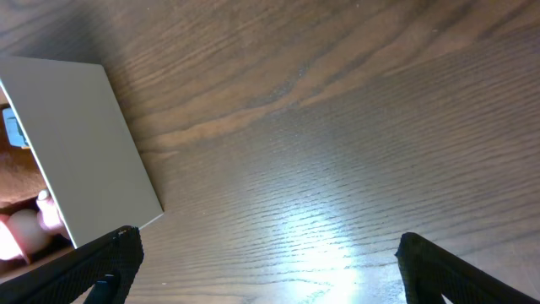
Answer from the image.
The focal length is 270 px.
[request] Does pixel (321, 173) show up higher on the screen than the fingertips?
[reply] yes
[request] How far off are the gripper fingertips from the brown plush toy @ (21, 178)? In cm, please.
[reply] 33.8
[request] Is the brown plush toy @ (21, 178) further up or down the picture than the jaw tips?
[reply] up
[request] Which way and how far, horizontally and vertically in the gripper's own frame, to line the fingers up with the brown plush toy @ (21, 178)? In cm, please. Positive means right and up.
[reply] (-27.2, -8.0)
